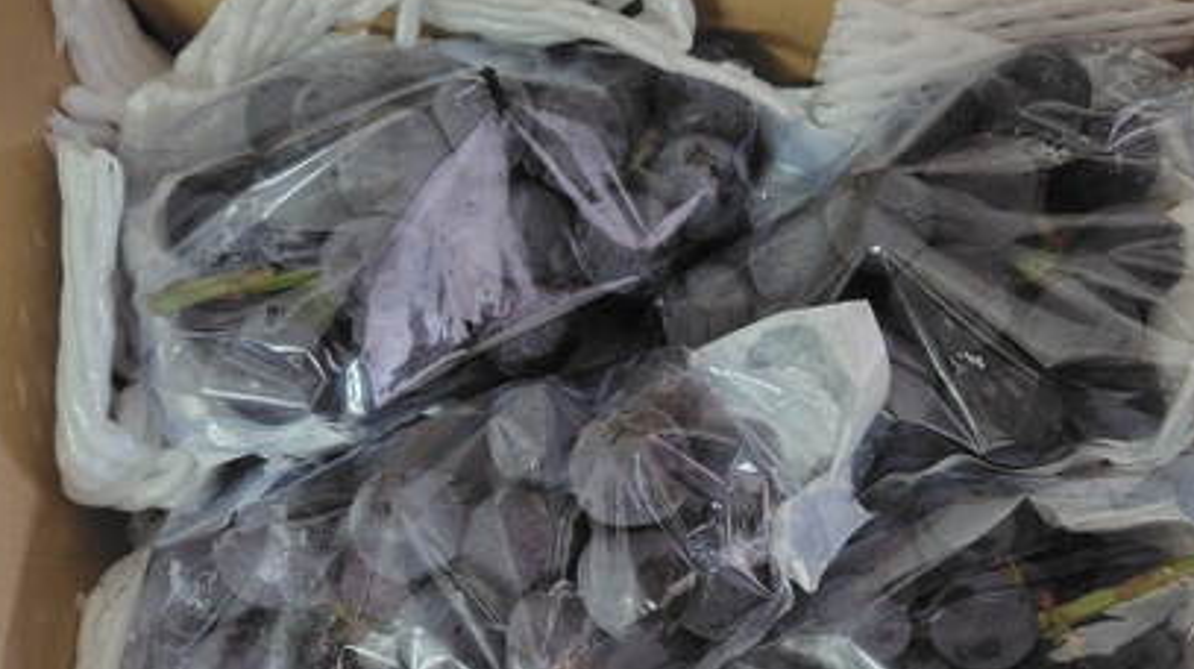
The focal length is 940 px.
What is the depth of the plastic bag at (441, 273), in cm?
29.6
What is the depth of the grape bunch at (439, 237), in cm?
29.6
